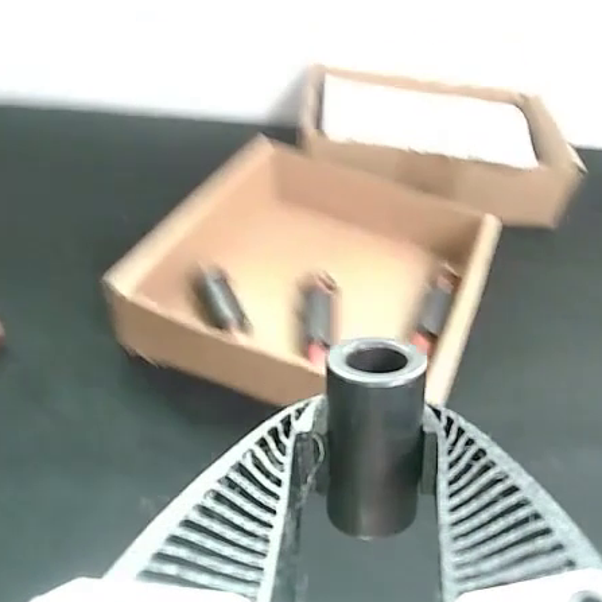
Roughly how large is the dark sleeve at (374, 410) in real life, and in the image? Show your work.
Physical size ~ 4.1 cm
Edges: (373, 536), (376, 338)
Size in the image = sqrt((376 - 373)**2 + (536 - 338)**2) = 198 px
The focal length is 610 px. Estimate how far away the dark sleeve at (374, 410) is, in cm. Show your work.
Depth = focal length * physical size / size in the image = 610 * 4.1 / 198 = 12.6 cm
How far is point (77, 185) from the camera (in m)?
0.391
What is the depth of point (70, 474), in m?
0.266
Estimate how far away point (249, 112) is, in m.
0.471
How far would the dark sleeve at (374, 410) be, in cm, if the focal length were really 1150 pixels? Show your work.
Depth = focal length * physical size / size in the image = 1150 * 4.1 / 198 = 23.8 cm
